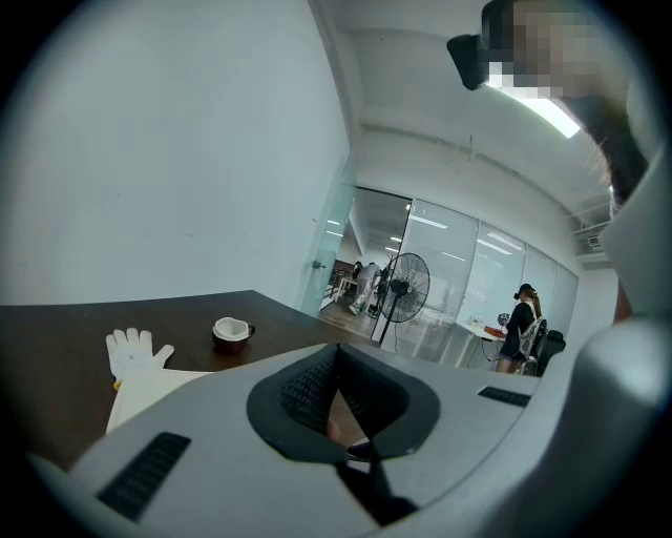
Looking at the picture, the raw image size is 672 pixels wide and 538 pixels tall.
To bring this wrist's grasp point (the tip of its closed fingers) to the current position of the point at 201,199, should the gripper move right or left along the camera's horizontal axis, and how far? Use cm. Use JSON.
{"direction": "left", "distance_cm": 57.0}

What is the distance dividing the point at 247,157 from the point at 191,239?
471mm

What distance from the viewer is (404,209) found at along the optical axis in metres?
2.524

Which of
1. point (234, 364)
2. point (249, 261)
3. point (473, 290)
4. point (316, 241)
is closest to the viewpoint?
point (234, 364)

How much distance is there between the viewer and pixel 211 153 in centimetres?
45.5

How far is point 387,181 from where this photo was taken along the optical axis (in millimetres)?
2411

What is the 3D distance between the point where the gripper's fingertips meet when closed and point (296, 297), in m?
1.735

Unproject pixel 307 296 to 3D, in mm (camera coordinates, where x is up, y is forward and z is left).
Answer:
(-355, 1965, 385)

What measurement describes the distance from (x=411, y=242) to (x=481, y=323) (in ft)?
5.893

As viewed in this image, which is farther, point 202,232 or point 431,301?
point 431,301

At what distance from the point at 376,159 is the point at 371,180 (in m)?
0.414

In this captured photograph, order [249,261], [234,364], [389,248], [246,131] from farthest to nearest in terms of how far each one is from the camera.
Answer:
[389,248], [249,261], [246,131], [234,364]

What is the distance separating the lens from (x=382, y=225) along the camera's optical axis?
3.025 meters

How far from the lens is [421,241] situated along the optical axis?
2.364m

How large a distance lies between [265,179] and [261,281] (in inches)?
27.14

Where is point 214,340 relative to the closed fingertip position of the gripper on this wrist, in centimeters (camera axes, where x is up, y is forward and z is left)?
(-16.3, 26.9, 37.5)

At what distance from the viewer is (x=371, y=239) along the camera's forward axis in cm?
347.6

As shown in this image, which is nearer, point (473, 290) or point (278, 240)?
point (278, 240)

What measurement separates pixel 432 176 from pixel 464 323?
2534 mm

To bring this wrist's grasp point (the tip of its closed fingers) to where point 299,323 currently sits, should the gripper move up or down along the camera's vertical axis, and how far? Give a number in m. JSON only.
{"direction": "down", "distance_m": 0.253}

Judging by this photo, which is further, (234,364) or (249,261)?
(249,261)

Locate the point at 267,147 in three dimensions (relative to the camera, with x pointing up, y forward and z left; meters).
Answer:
(0.674, 0.709, 0.390)

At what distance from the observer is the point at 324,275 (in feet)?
7.495

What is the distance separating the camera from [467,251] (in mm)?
2185

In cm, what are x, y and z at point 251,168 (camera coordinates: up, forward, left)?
(52.2, 68.2, 44.7)

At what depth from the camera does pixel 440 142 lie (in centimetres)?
200.8

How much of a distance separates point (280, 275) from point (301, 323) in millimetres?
596
